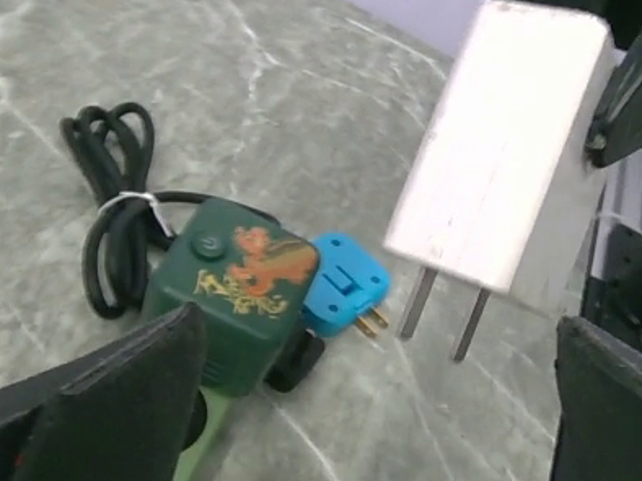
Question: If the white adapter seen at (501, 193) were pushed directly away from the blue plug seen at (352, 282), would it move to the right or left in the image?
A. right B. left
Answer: A

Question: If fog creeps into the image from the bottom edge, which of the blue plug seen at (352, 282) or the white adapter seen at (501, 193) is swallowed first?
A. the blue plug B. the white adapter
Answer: A

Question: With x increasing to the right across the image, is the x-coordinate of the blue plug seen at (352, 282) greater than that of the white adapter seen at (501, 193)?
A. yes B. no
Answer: B

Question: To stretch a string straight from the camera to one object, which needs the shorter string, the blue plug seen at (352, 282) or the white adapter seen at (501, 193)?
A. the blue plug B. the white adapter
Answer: B

